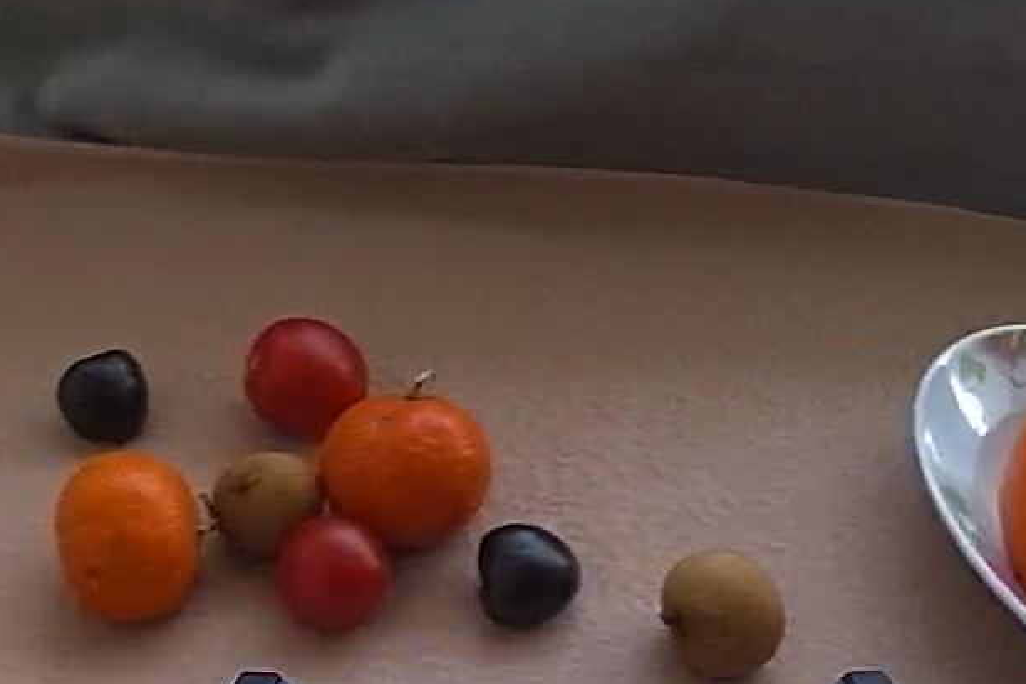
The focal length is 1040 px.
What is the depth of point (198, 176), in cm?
35.6
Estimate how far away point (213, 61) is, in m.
0.345
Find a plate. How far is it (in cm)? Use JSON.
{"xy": [1006, 373], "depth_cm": 31.7}
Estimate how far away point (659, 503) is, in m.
0.276
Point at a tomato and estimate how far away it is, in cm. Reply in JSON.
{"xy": [309, 373], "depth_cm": 26.3}
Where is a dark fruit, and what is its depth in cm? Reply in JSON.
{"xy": [532, 569], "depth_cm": 23.1}
